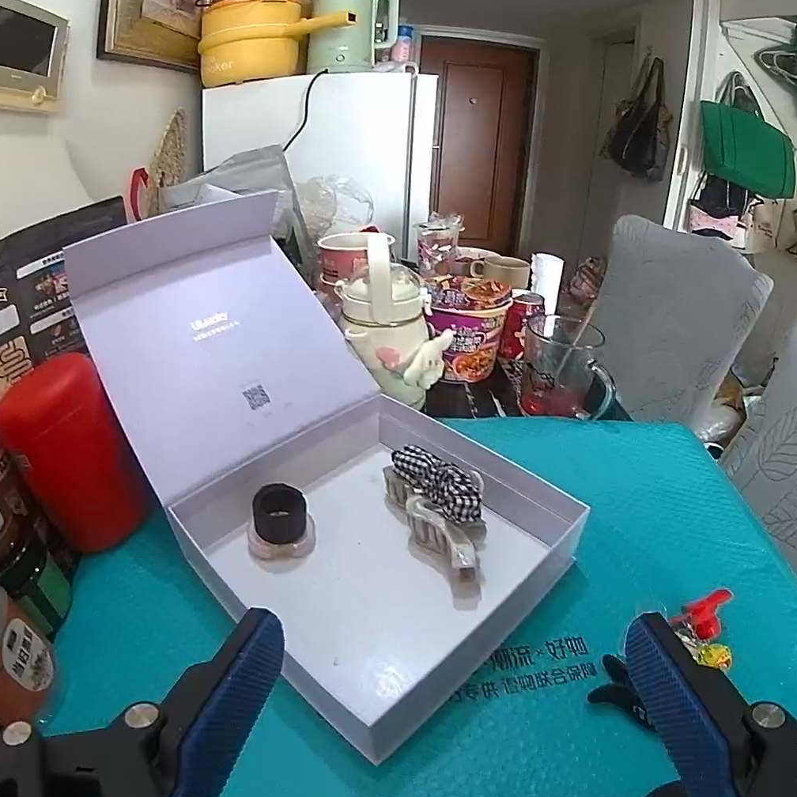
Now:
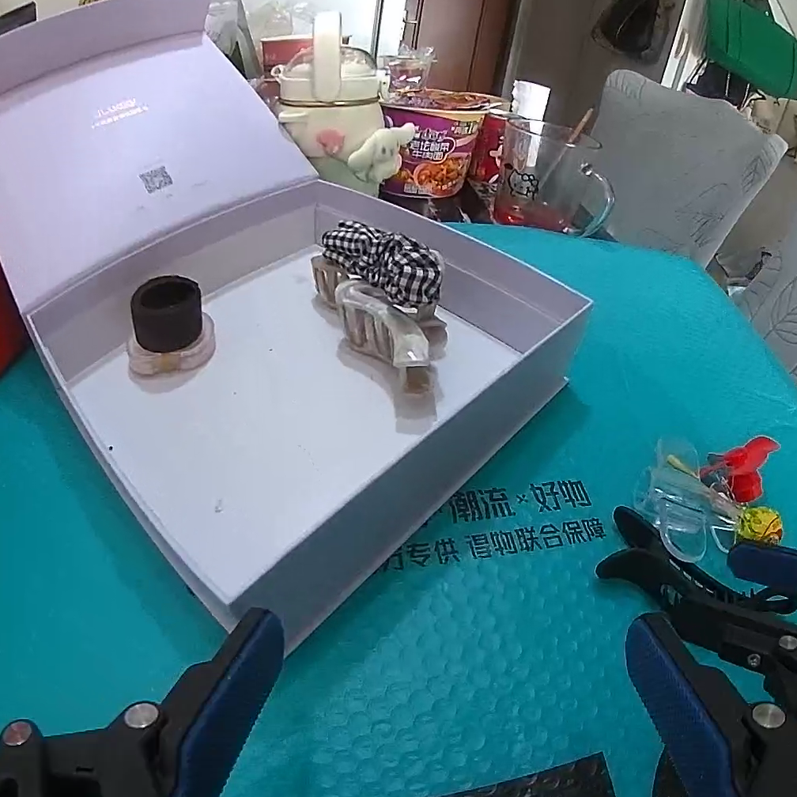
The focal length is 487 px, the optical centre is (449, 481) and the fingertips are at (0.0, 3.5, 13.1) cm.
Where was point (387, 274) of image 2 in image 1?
[444, 498]
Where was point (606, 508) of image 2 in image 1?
[597, 655]
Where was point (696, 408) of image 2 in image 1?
[677, 566]
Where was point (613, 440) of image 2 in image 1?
[607, 602]
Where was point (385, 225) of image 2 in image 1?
[438, 448]
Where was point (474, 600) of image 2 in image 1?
[507, 719]
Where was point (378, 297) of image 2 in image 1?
[437, 512]
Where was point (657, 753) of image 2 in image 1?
out of view
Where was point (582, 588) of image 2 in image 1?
[578, 709]
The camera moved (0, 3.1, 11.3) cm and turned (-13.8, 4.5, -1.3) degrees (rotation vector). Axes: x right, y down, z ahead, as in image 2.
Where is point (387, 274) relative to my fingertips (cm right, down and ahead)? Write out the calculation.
Match in image 1: (444, 498)
Lens distortion: too large to triangulate
Depth: about 22.2 cm
Right of the camera: about -3.0 cm
Down from the camera: about -10.1 cm
From the fingertips = (right, down, depth) - fingertips = (-3.0, -10.1, 22.2) - (0.0, 3.5, 13.1) = (-3.0, -13.6, 9.1) cm
Between the fingers? no
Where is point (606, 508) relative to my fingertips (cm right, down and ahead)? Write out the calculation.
Match in image 1: (597, 655)
Lens distortion: too large to triangulate
Depth: about 22.4 cm
Right of the camera: about 7.5 cm
Down from the camera: about 1.3 cm
From the fingertips = (right, down, depth) - fingertips = (7.5, 1.3, 22.4) - (0.0, 3.5, 13.1) = (7.5, -2.2, 9.3) cm
Between the fingers? no
